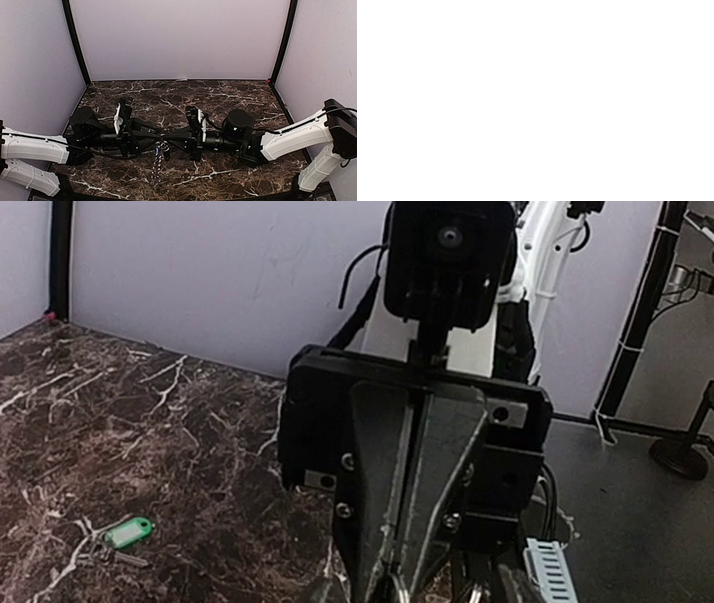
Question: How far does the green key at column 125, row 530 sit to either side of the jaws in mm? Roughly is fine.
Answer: left by 258

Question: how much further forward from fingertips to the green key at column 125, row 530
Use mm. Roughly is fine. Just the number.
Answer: 199

